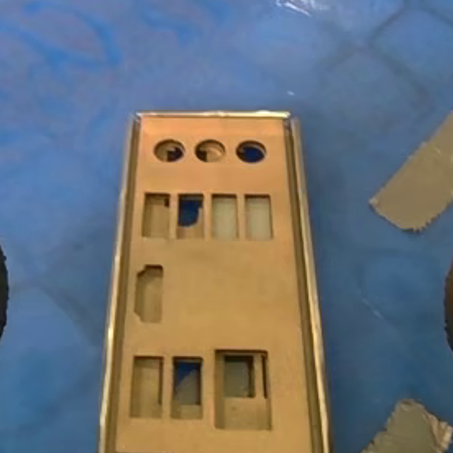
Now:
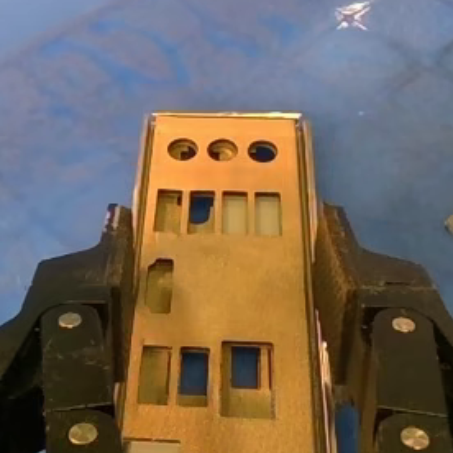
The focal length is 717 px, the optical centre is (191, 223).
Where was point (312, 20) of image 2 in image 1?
[247, 1]
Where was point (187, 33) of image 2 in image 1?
[121, 14]
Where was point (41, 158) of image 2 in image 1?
out of view
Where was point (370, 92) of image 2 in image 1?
[301, 73]
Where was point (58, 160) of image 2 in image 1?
out of view
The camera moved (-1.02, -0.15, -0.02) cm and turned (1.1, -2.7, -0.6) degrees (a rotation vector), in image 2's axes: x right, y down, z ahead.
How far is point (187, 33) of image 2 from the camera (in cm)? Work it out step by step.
In image 1: (121, 14)
Lens distortion: small
With the camera's turn undone = (121, 14) rotated by (-1.1, 2.7, 0.6) degrees = (157, 29)
Shift in x = 157 − 187 = -30 px
Pixels from centre = 157 − 191 = -34 px
Depth = (focal length × move right − pixels from centre × move ahead) ÷ shift = (717 × (-1.02) − (-34) × (-0.02)) ÷ (-30) = (-731.34 − 0.68) ÷ (-30) = -732.02 ÷ (-30) = 24.4 cm
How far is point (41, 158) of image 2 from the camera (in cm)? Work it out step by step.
In image 1: out of view, so can't triangulate
Estimated depth ≈ 20.7 cm
